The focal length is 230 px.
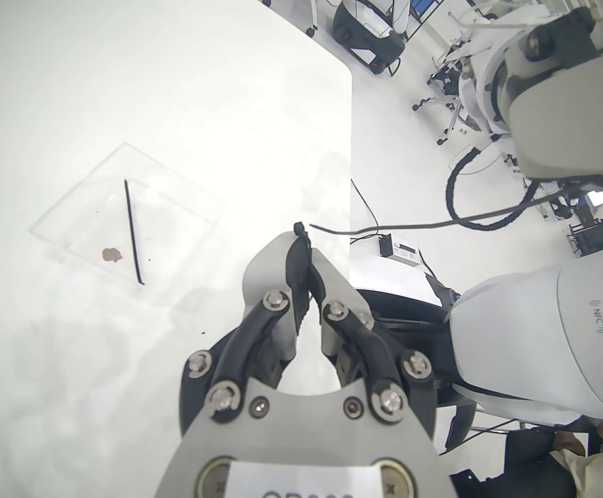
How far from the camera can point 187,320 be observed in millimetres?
189

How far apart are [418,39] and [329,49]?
9.578 feet

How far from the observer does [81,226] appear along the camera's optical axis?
17.1 centimetres

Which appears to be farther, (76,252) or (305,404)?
(76,252)

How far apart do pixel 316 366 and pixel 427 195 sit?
1.959 meters

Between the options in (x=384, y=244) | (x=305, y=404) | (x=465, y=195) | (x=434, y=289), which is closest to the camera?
(x=305, y=404)

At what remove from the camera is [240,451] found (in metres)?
0.052

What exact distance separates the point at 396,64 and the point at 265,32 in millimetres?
2884

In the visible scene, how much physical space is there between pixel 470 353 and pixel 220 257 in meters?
0.435

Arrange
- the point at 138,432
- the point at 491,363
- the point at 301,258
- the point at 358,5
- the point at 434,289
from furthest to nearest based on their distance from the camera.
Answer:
the point at 358,5 → the point at 434,289 → the point at 491,363 → the point at 138,432 → the point at 301,258

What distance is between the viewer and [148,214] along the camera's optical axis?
0.656 feet

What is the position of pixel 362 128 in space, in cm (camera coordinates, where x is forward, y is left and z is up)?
(171.0, -42.6, 92.2)

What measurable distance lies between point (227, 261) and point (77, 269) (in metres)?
0.114

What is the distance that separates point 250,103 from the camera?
31.3 cm

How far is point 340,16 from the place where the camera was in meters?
1.818

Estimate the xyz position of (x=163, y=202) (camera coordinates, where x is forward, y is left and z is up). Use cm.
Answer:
(21.0, 13.7, 4.5)

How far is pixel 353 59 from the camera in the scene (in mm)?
2036

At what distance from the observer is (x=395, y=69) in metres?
2.419

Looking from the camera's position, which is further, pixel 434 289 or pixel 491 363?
pixel 434 289

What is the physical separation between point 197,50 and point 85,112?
18.4 centimetres

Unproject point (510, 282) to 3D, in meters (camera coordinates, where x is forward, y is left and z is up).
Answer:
(0.360, -0.339, -0.056)

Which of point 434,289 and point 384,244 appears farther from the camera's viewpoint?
point 384,244

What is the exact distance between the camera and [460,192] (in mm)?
2204
